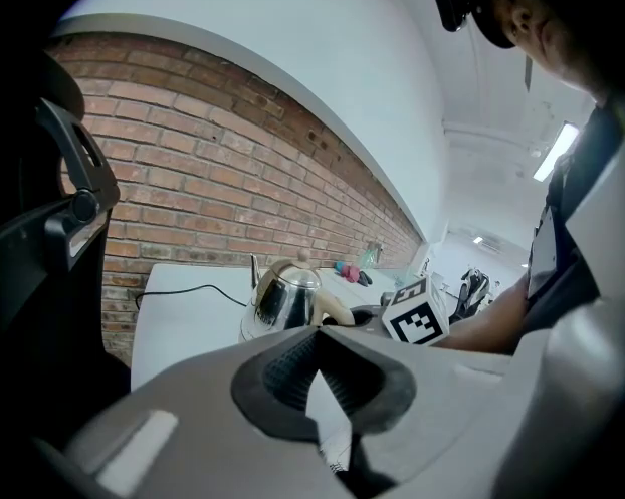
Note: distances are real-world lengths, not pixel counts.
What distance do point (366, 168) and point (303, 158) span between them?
0.480 metres

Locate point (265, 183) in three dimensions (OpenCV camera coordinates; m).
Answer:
(-0.181, -0.256, 0.546)

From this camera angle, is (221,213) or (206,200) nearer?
(206,200)

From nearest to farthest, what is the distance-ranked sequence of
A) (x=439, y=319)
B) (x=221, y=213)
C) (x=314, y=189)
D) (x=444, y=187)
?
(x=439, y=319), (x=221, y=213), (x=314, y=189), (x=444, y=187)

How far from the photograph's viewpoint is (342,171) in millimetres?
760

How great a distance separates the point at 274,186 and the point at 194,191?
293 mm

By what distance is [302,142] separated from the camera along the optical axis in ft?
1.847

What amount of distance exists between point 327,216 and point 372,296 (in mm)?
512

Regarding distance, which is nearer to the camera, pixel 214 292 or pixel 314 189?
pixel 214 292

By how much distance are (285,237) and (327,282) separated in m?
0.315

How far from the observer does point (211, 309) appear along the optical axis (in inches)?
13.43

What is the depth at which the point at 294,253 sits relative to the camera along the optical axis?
0.773 meters

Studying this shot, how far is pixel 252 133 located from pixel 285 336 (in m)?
0.612

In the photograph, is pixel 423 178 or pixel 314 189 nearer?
pixel 314 189

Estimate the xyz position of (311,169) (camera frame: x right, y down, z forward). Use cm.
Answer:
(-0.4, -36.7, 64.5)

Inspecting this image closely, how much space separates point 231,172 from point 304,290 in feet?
1.555

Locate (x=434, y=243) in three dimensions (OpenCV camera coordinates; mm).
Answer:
(2616, -130, 2724)

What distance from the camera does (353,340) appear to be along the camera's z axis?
0.274 feet

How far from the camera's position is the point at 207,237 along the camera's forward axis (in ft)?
1.588

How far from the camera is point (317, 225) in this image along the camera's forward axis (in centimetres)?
79.8

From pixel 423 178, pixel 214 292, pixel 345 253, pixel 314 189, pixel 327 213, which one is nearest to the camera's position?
pixel 214 292

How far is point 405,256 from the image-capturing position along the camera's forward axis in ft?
7.491

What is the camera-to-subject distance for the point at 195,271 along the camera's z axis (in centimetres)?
45.3
